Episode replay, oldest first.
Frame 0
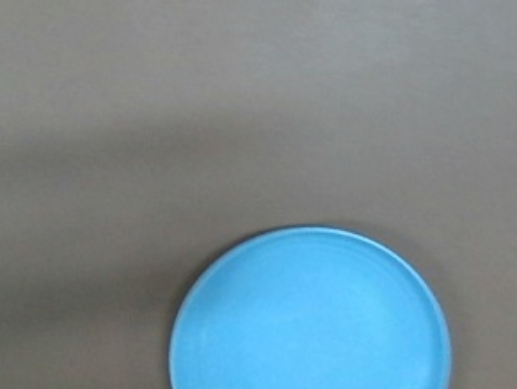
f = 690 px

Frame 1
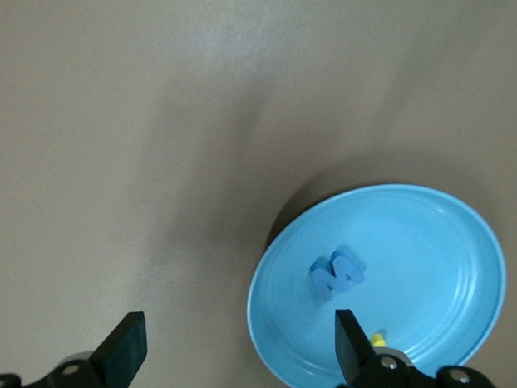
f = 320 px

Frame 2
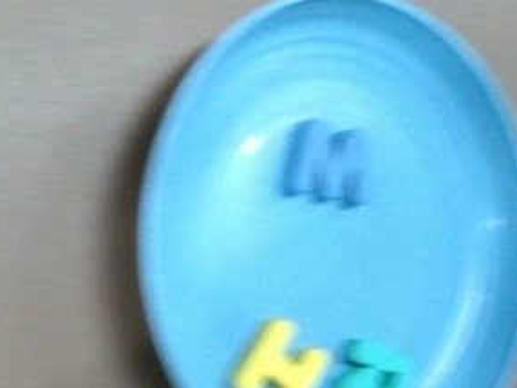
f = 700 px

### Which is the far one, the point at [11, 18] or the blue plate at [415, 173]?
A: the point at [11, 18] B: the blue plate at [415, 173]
B: the blue plate at [415, 173]

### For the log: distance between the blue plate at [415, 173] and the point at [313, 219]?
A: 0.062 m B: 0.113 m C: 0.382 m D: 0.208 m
A: 0.062 m

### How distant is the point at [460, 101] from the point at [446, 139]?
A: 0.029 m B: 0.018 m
B: 0.018 m

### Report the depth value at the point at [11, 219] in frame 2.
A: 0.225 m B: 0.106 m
A: 0.225 m

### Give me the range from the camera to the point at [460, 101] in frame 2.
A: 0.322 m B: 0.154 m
A: 0.322 m

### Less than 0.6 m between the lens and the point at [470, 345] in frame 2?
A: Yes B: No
A: Yes

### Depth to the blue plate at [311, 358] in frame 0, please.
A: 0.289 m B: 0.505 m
B: 0.505 m

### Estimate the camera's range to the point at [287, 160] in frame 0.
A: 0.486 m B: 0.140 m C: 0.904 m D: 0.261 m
A: 0.486 m

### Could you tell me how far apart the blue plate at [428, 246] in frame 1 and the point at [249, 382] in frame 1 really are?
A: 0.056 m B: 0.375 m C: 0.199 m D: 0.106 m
C: 0.199 m

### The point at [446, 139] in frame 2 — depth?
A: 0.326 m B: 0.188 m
A: 0.326 m

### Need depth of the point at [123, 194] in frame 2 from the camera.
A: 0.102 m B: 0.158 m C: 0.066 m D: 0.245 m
D: 0.245 m

